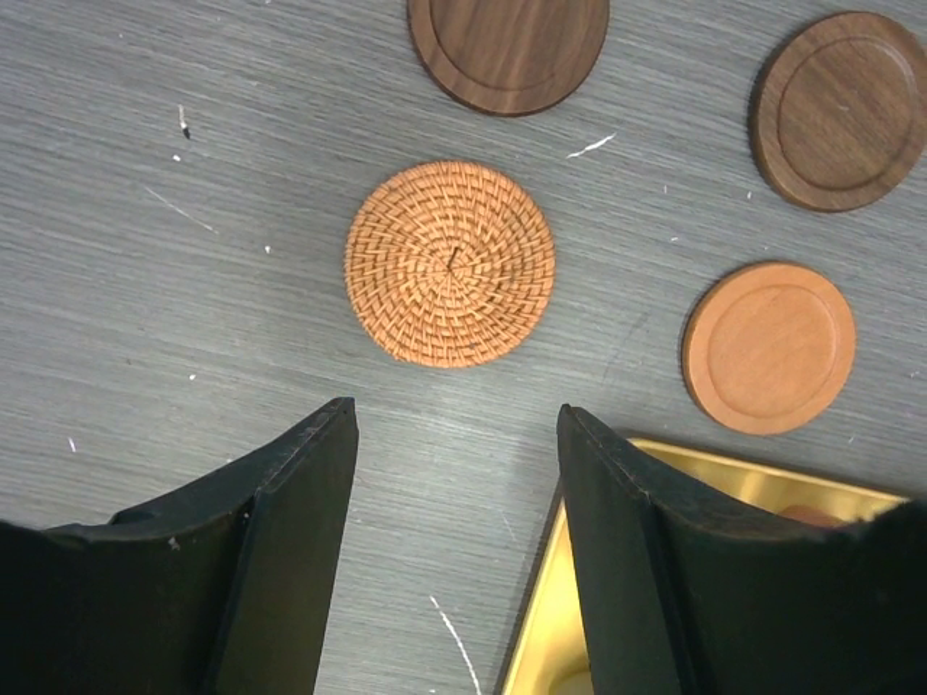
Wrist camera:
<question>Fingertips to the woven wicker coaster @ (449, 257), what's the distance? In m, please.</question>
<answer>0.13</answer>
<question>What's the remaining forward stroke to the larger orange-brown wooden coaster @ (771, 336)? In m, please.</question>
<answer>0.11</answer>
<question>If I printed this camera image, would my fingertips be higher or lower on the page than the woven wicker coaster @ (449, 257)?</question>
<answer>lower</answer>
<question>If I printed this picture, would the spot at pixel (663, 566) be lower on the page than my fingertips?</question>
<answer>yes</answer>
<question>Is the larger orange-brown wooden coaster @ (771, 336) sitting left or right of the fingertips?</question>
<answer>right</answer>
